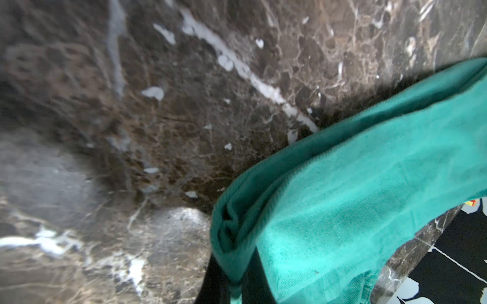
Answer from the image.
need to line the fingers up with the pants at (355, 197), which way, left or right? Right.
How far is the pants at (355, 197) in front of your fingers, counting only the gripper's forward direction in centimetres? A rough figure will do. 6 centimeters.
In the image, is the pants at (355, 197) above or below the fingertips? Above.
